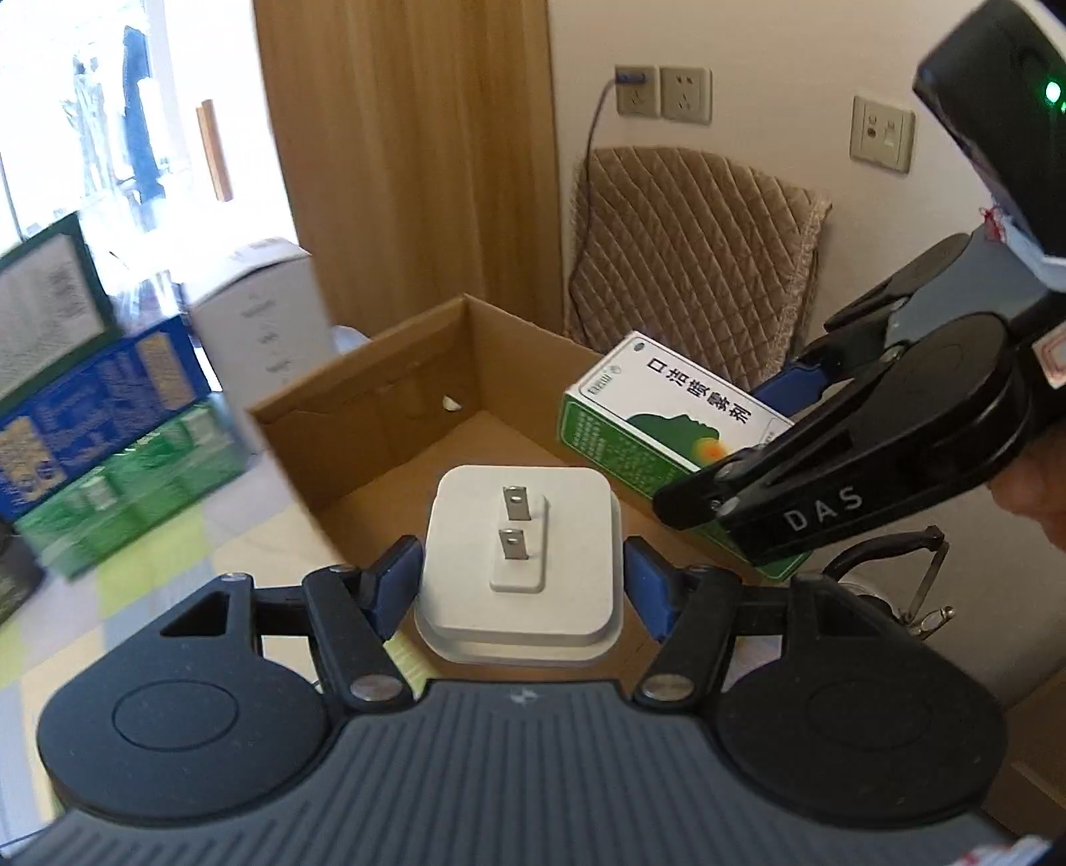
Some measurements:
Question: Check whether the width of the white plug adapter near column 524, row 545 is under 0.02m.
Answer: No

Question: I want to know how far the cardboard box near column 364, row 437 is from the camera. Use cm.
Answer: About 41.1cm.

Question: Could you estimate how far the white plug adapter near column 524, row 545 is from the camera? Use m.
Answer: I'd say 0.126m.

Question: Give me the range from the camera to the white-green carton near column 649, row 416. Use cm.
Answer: It's 18.4cm away.

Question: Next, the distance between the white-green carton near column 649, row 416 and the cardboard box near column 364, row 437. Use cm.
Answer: It's about 29.2cm.

